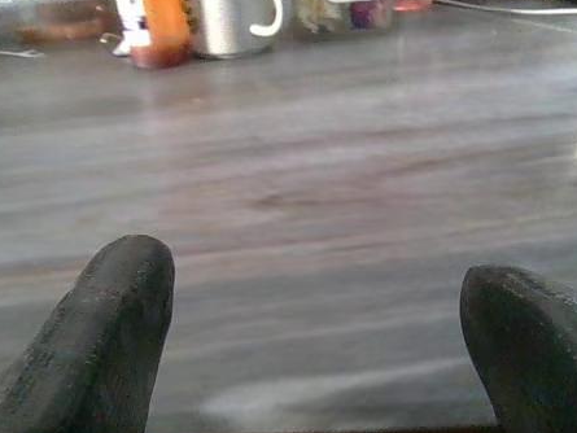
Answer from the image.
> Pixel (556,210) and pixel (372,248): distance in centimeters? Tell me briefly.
That's roughly 8.6 cm.
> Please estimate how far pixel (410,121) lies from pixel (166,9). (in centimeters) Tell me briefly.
About 23.6 cm apart.
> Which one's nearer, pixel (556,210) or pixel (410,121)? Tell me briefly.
The nearer one is pixel (556,210).
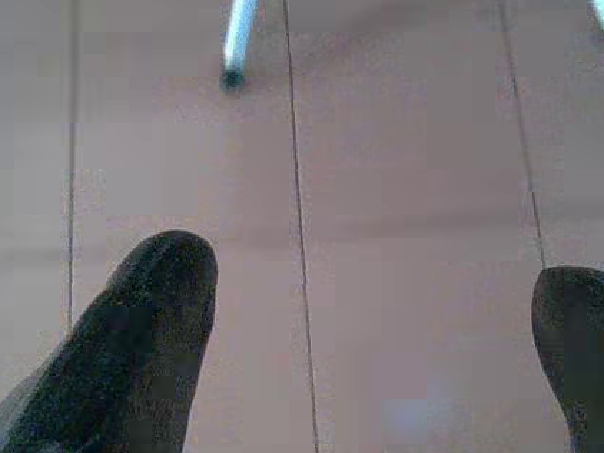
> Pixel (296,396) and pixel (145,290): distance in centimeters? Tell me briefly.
That's roughly 63.6 cm.
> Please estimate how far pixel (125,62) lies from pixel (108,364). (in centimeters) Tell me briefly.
About 82.1 cm apart.
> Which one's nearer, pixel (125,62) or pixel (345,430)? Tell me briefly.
The nearer one is pixel (345,430).
